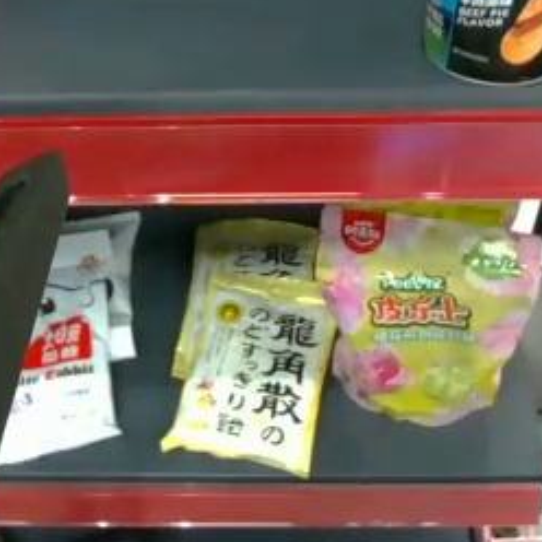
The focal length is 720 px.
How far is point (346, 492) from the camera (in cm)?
64.9
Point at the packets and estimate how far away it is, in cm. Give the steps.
Pixel: (267, 344)
Endpoints: (235, 457), (268, 281)
Apparent span = √((268 - 235)² + (457 - 281)²) = 179 px
Physical span ≈ 18.0 cm
Distance from the camera = focal length · physical span / apparent span = 720 · 18.0 / 179 = 72.4 cm
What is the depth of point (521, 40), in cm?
29.4
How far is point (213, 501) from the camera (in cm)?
65.4
